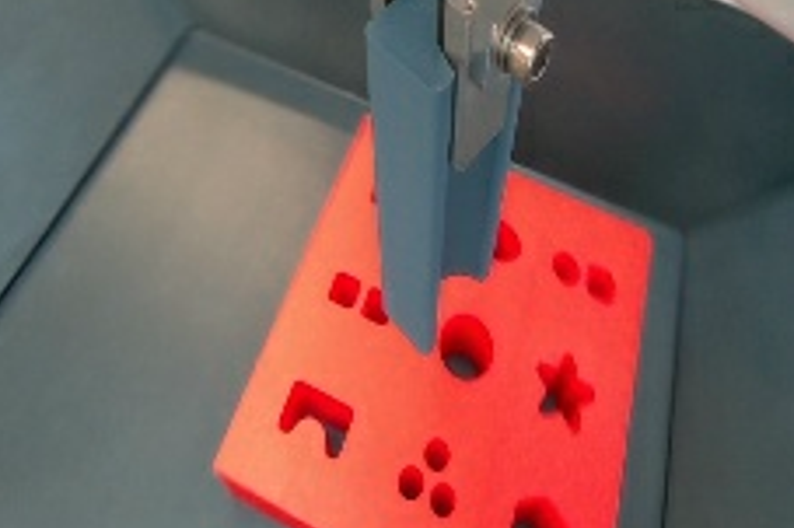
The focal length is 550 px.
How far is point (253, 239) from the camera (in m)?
0.444
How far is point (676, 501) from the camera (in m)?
0.363
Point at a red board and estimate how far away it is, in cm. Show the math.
Pixel: (487, 498)
Endpoints: (281, 309), (624, 459)
Span in pixels = sqrt((624 - 281)^2 + (459 - 309)^2) = 374 px
True span ≈ 23.0 cm
Distance = focal length * true span / span in pixels = 550 * 23.0 / 374 = 33.8 cm
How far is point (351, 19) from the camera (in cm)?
47.6
